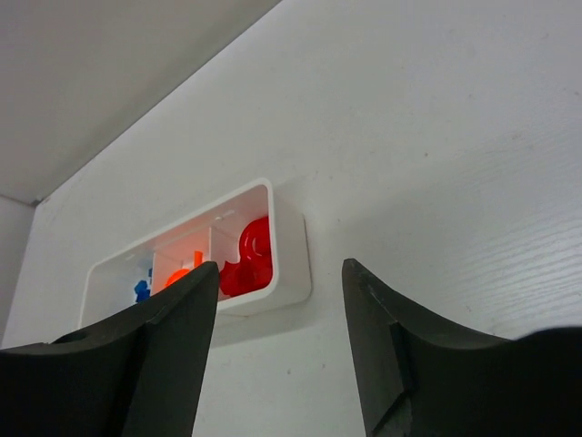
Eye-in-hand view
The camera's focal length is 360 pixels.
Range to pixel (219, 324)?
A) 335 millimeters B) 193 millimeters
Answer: A) 335 millimeters
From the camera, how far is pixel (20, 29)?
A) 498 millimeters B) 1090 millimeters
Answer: A) 498 millimeters
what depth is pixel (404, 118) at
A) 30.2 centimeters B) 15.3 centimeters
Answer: A) 30.2 centimeters
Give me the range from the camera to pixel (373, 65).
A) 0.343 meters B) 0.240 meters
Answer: A) 0.343 meters
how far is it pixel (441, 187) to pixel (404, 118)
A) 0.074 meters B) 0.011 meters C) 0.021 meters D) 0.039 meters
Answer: A) 0.074 meters
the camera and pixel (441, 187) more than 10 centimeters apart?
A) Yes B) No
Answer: A) Yes
